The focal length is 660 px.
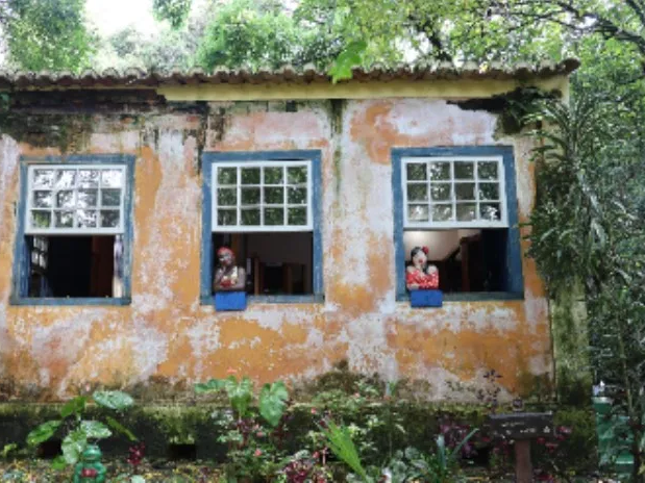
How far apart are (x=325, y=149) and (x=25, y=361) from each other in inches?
161

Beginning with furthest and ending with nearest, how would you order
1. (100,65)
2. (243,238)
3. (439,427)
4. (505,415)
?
(100,65) → (243,238) → (439,427) → (505,415)

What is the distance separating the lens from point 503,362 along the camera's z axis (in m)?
7.19

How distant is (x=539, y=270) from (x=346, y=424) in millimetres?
2547

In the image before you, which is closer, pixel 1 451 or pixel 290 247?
pixel 1 451

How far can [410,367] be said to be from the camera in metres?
7.19

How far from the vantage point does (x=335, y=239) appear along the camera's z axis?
737cm

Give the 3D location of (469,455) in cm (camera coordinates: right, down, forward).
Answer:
(148, 216, 678)

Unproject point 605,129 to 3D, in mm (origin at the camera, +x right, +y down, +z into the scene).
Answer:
(2601, -1030, 6242)

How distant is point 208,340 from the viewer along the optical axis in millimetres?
7230

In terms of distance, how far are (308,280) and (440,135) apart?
4.95m

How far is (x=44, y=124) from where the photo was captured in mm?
7542

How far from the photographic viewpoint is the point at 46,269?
29.1 feet

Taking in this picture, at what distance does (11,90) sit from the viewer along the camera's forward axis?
7531mm

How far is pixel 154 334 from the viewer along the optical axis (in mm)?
7228

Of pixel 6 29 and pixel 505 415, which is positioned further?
pixel 6 29

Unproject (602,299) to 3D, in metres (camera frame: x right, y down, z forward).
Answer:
(2.42, 0.50, 5.87)

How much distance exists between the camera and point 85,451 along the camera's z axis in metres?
5.45

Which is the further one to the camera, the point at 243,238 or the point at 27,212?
the point at 243,238

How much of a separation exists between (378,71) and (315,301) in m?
2.59

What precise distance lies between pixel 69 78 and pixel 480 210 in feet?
15.6

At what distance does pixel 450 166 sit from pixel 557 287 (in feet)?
5.68

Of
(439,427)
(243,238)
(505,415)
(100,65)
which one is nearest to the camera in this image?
(505,415)
